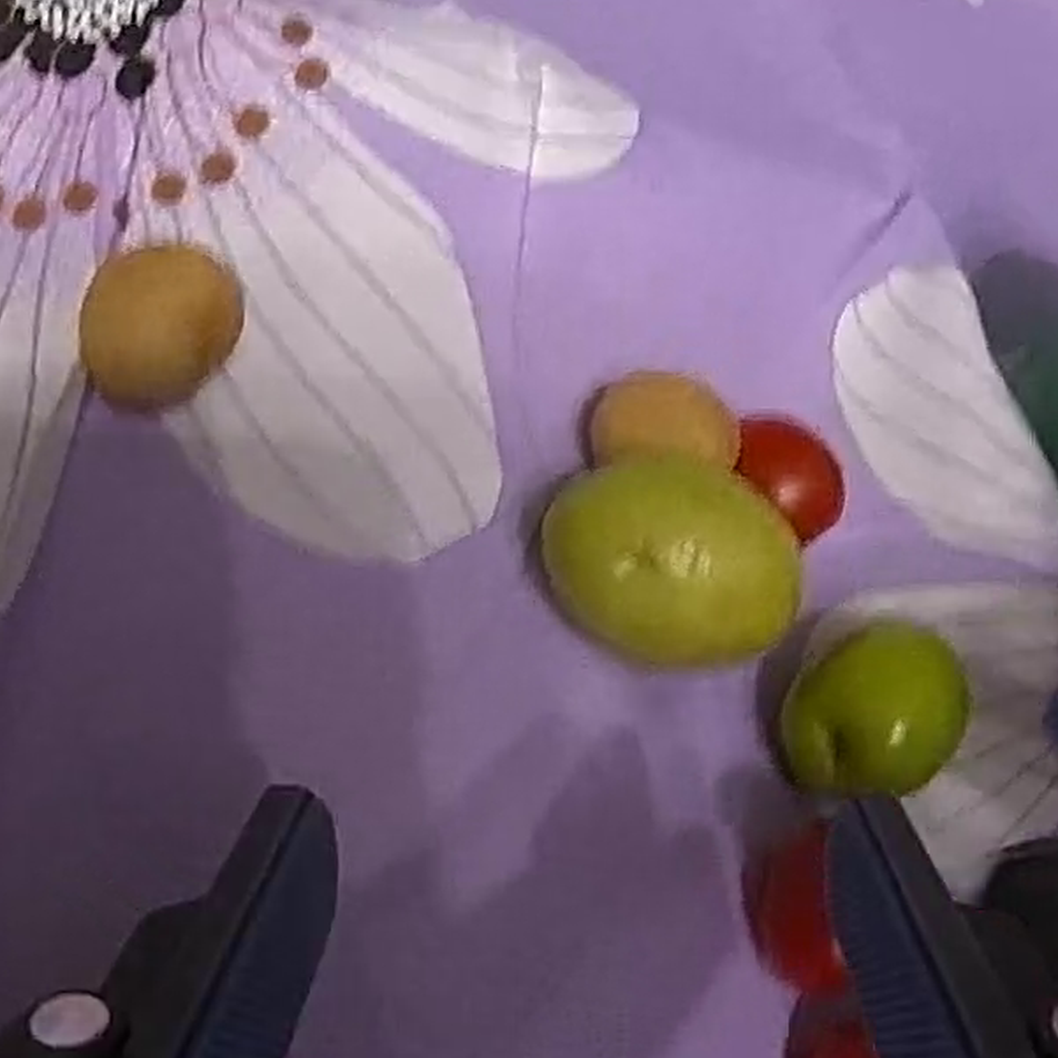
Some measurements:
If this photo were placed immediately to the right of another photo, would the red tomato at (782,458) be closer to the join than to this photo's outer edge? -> no
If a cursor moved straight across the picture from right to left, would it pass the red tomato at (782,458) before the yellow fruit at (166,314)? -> yes
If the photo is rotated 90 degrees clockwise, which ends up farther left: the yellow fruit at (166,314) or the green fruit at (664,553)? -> the green fruit
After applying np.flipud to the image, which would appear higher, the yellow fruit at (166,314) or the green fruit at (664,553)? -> the green fruit
